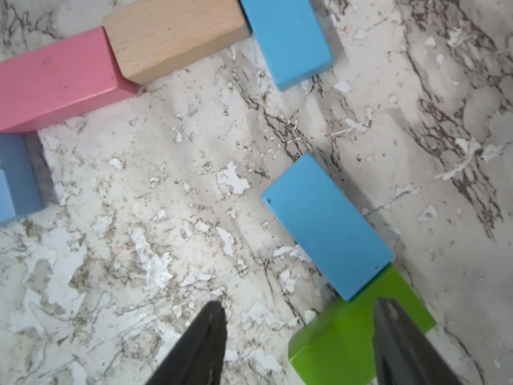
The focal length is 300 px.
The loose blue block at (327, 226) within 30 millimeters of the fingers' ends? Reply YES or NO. NO.
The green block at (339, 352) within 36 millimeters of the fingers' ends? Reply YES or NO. NO.
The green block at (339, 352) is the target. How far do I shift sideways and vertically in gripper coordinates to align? Right by 19 millimeters, down by 44 millimeters.
